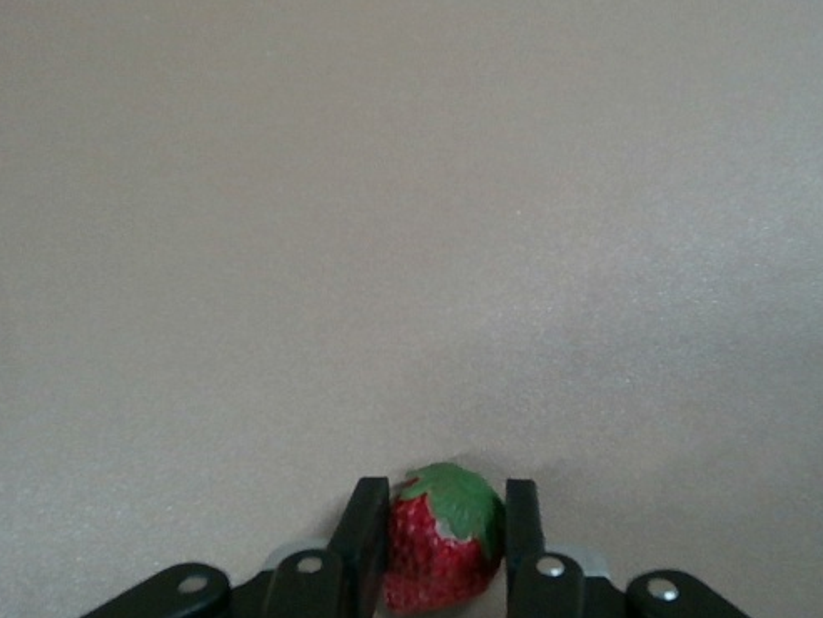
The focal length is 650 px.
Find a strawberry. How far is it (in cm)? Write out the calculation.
Location: (444, 520)
Endpoints: (440, 606), (451, 463)
Apparent size = sqrt((451 - 440)^2 + (606 - 463)^2) = 143 px
Actual size ≈ 3.2 cm
Distance = focal length * actual size / apparent size = 650 * 3.2 / 143 = 14.5 cm
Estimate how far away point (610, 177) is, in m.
0.200
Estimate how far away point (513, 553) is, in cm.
12.6
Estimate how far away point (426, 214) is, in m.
0.190
